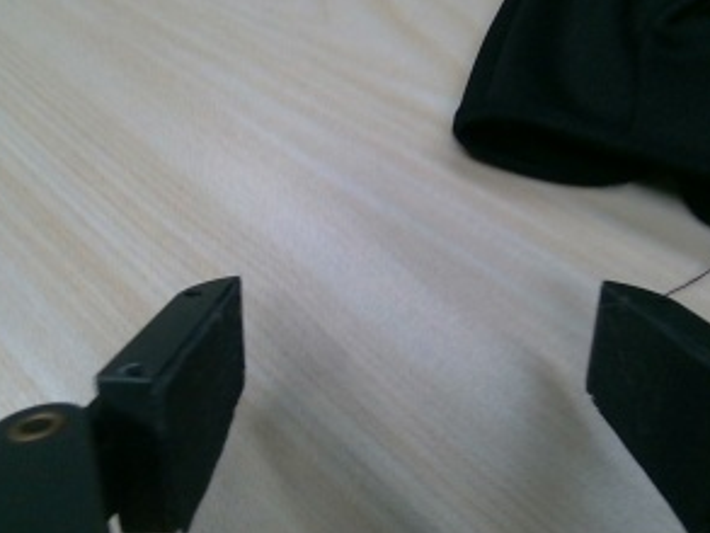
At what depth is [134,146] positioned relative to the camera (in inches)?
5.73

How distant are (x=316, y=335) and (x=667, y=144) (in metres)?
0.092

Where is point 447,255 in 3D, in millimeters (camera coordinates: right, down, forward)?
(22, -3, 128)

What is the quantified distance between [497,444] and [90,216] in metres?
0.112

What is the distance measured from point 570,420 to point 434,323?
35 millimetres

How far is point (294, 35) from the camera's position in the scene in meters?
0.166

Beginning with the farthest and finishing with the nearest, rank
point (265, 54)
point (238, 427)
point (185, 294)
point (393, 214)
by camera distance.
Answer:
point (265, 54) > point (393, 214) > point (238, 427) > point (185, 294)

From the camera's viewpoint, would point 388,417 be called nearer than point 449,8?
Yes

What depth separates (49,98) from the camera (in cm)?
15.5

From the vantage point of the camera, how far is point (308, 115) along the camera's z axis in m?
0.150

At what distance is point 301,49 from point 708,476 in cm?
14.8

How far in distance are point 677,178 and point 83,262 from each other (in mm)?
152

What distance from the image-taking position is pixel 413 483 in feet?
0.339

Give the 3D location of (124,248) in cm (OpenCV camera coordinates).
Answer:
(-5.7, -0.4, 13.0)

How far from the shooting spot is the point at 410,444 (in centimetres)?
10.7

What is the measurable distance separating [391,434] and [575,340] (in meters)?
0.046

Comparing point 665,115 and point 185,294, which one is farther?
point 665,115

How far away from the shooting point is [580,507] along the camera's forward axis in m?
0.100

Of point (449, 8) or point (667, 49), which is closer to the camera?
point (667, 49)

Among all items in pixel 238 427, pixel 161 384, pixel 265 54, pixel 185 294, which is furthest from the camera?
pixel 265 54

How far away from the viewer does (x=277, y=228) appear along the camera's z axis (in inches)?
5.20

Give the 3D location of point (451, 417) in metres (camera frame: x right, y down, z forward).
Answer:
(0.020, 0.032, 0.109)

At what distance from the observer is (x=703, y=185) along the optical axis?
12.9 cm
